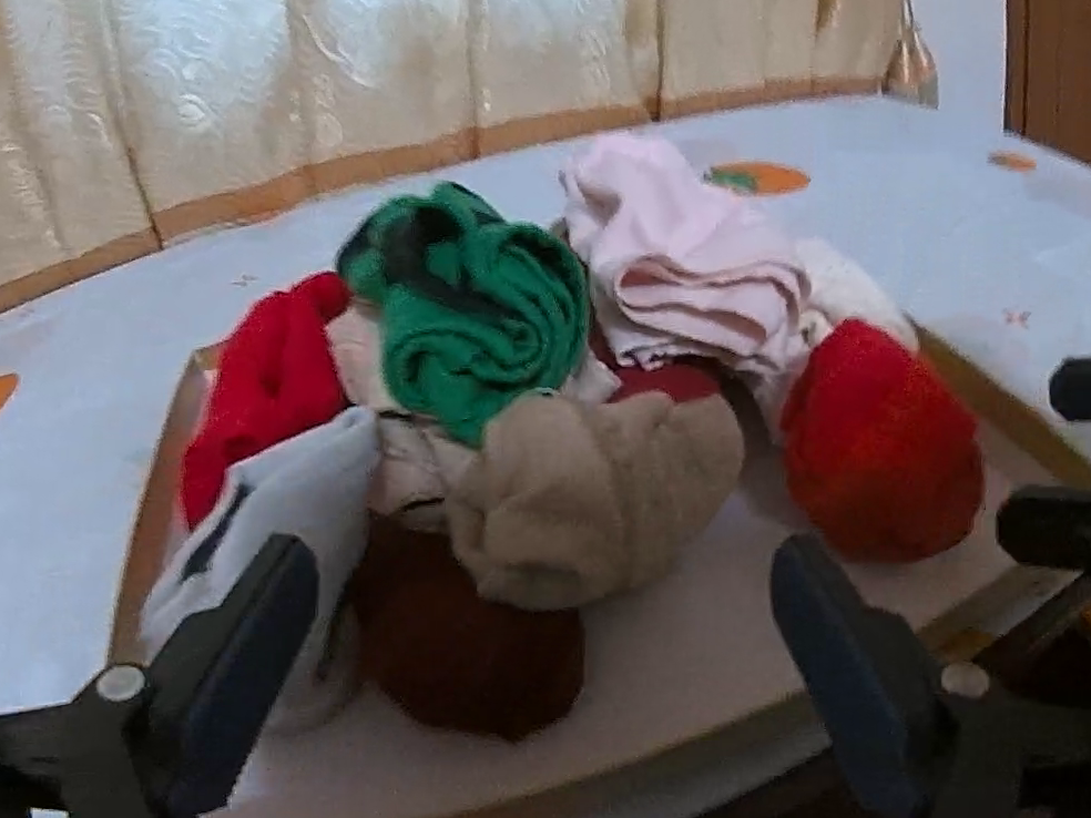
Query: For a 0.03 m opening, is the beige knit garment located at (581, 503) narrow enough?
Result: no
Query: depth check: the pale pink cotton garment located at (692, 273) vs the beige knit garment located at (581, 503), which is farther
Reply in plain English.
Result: The pale pink cotton garment.
